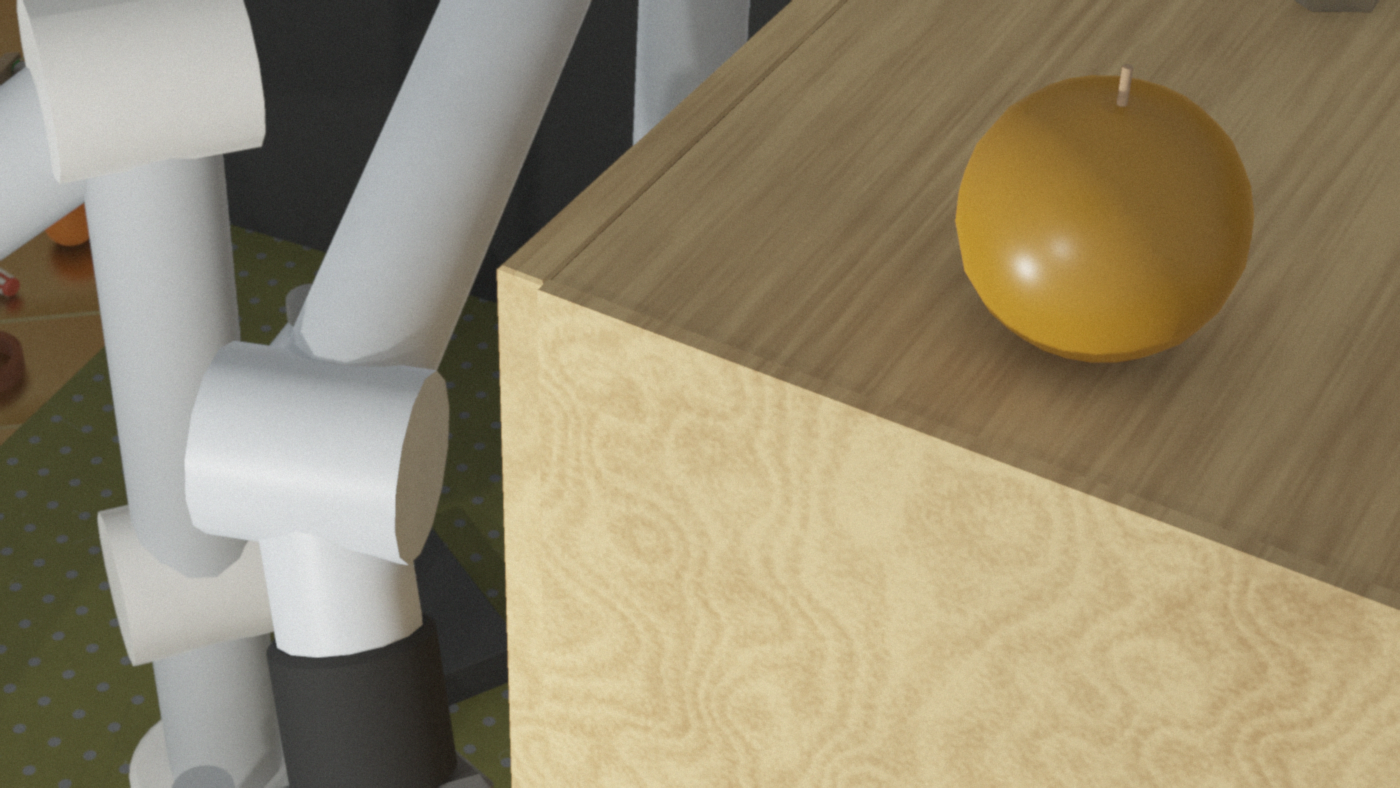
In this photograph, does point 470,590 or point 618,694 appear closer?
point 618,694

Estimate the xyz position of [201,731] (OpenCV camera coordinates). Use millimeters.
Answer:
(-260, 176, 1286)

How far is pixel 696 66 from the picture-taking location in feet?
4.036

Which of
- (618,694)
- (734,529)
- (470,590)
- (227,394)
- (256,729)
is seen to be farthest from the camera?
(470,590)

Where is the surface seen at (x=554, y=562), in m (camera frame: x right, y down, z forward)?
(-0.040, 0.047, 0.682)

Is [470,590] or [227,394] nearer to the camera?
[227,394]

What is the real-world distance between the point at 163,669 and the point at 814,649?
69.8 centimetres

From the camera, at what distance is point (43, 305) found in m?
2.745

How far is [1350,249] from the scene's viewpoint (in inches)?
25.61

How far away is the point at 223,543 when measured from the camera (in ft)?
3.962

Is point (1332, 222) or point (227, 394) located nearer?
point (1332, 222)

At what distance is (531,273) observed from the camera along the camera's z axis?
0.632m

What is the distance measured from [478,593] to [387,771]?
0.553 meters

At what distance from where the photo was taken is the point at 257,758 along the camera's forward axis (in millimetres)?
1312

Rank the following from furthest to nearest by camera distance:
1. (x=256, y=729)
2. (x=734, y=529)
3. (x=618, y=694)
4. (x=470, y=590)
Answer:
(x=470, y=590)
(x=256, y=729)
(x=618, y=694)
(x=734, y=529)

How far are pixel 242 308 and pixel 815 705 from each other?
3.681ft

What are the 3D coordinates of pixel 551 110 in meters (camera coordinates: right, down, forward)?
(-0.097, -0.185, 1.608)

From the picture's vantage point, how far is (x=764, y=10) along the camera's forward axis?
4.903ft

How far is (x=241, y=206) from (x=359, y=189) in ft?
2.814

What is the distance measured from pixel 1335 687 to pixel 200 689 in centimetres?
81.3

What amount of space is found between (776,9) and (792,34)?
2.536 feet

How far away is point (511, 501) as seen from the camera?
683mm

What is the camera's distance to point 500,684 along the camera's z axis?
4.722 feet
